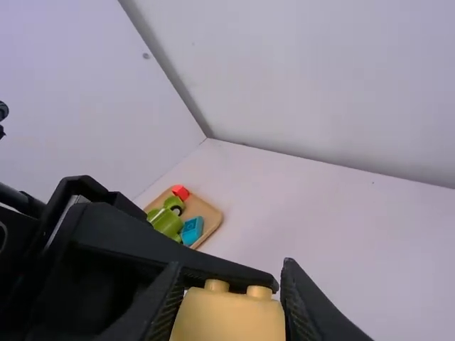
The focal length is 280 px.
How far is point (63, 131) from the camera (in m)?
0.682
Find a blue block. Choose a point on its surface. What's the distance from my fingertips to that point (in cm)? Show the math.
Where the fingertips would meet: pixel (230, 275), depth ≈ 9.5 cm
Blue block: pixel (192, 231), depth ≈ 52.1 cm
Ahead = object depth - fingertip depth = 52.1 - 9.5 = 42.6 cm
Right of the fingertips ≈ -6.8 cm
Down from the fingertips ≈ 7.2 cm
Straight-line distance = √(ahead² + right² + down²) = √(42.6² + (-6.8)² + 7.2²) = 43.7 cm
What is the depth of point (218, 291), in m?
0.088
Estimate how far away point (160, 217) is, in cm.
56.6
